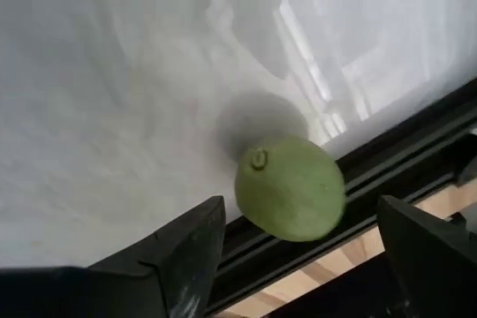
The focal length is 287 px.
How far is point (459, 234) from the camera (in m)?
0.073
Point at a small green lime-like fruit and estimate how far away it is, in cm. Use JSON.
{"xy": [289, 187], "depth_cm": 12.1}
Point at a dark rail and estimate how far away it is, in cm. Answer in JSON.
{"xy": [404, 146], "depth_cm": 18.6}
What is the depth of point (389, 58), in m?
0.148
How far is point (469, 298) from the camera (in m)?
0.064
